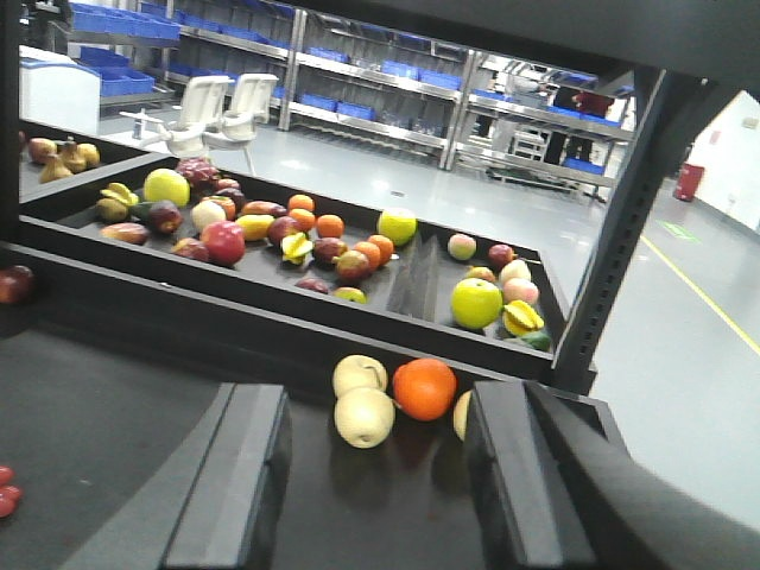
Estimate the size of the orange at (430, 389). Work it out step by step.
True span ≈ 9.2 cm
Endpoints: (393, 389), (455, 389)
Apparent span = 455 − 393 = 62 px
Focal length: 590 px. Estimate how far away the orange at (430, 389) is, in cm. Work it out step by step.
Depth = focal length × true span / apparent span = 590 × 9.2 / 62 = 87.5 cm
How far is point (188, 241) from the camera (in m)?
1.157
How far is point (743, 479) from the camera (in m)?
2.267
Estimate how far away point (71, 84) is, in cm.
275.8
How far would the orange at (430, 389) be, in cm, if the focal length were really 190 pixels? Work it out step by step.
Depth = focal length × true span / apparent span = 190 × 9.2 / 62 = 28.2 cm
